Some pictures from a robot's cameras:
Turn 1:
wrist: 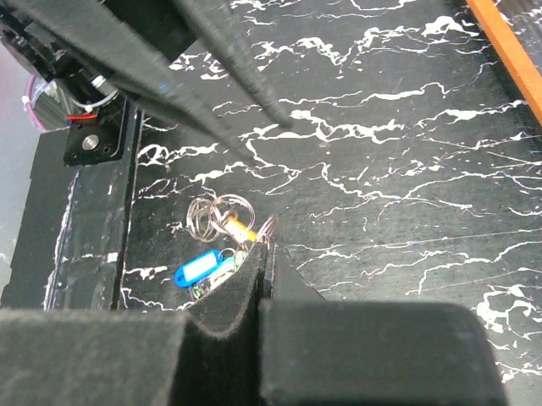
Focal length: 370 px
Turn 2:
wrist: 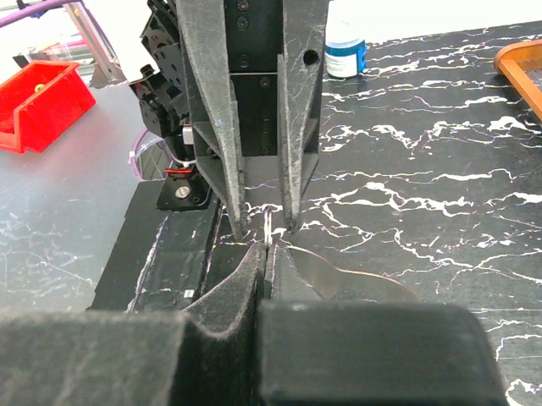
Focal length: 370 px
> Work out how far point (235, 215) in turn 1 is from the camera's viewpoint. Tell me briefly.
Roughly 358 millimeters from the viewpoint.
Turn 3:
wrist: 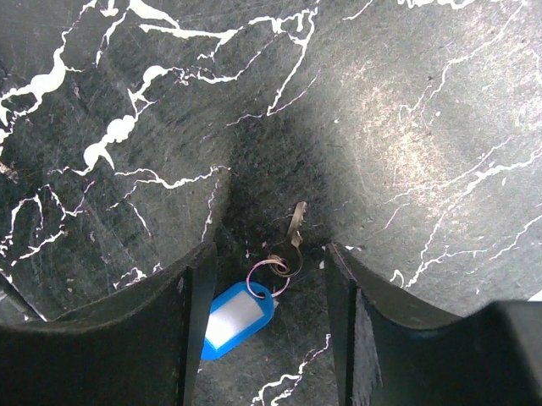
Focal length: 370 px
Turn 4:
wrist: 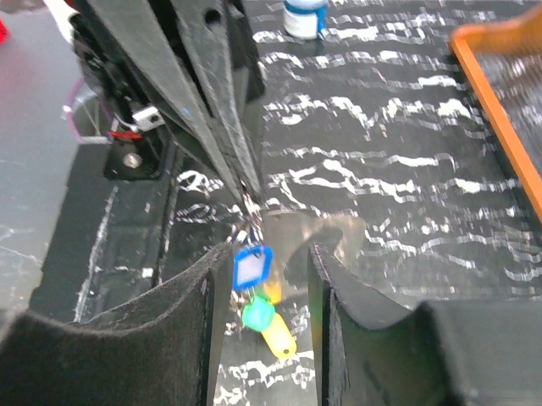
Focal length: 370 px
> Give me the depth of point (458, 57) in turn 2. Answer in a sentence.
It's about 565 millimeters away.
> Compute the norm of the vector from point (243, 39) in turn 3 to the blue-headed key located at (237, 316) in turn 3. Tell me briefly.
Around 112 millimeters.
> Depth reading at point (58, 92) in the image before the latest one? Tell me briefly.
152 millimeters, roughly.
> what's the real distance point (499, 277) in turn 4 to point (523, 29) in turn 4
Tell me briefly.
Roughly 376 millimeters in a straight line.
